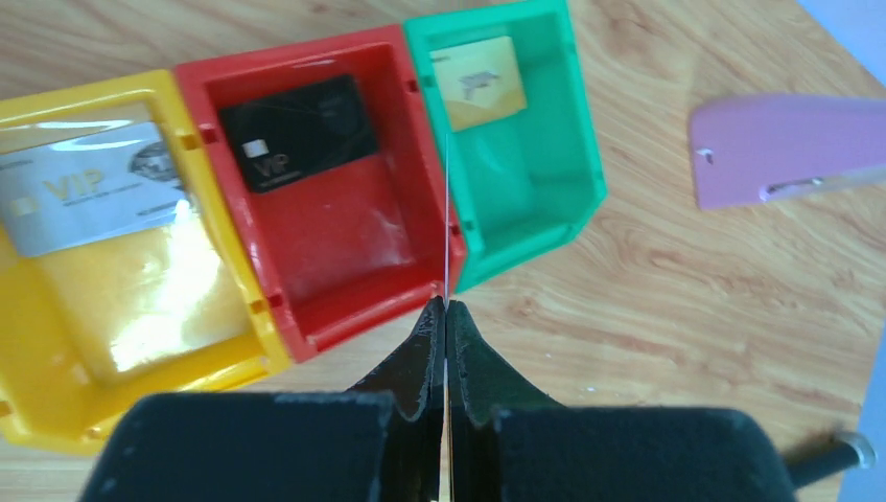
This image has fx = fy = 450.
Operator: check: width of the red tray at [349, 271] < 20 centimetres?
Robot: Yes
Operator: What is the Euclidean distance between the red tray at [349, 271] and the green tray at [527, 185]?
Robot: About 16.7 centimetres
Operator: camera to the gold card at [474, 67] distance pls
Robot: About 32.4 centimetres
Operator: How far does the red tray at [349, 271] extend at its longest?
Robot: About 17.4 centimetres
Operator: How far away from the viewer does the red tray at [349, 271] sit?
Robot: About 33.3 centimetres
